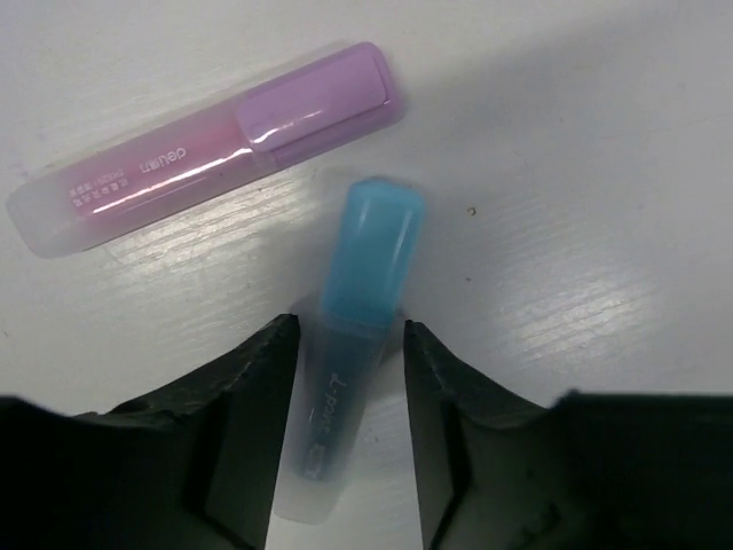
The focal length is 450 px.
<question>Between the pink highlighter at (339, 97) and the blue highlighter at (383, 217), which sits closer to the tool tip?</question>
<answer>The blue highlighter.</answer>
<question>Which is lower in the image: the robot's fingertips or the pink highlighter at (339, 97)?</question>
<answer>The robot's fingertips.</answer>
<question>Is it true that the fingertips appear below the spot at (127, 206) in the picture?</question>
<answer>Yes.</answer>
